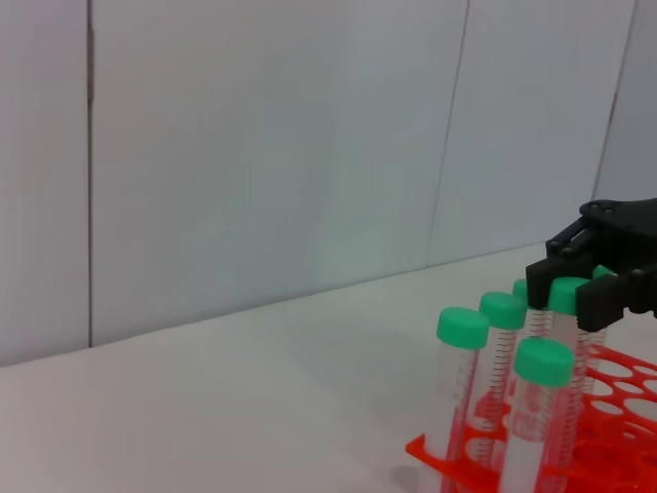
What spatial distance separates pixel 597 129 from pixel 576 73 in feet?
0.40

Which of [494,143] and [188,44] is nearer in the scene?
[188,44]

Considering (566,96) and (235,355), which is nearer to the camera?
(235,355)

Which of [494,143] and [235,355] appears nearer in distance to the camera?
[235,355]

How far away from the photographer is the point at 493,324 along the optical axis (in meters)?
0.29

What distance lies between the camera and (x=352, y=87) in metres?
0.56

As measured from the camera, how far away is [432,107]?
2.110ft

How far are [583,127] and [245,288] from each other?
570mm

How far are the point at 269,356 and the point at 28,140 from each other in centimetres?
22.1

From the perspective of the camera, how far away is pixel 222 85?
47.3cm

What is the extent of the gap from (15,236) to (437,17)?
0.43 meters

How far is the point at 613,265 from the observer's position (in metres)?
0.30

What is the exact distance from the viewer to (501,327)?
0.947 feet

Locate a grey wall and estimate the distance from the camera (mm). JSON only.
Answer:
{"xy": [257, 154], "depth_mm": 513}

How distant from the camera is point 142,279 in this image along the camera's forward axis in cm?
47.6

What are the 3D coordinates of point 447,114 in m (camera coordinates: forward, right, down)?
(0.662, 0.132, -0.142)

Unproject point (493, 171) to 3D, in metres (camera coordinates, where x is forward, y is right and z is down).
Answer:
(0.753, 0.206, -0.094)

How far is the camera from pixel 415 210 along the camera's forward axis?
2.218 ft
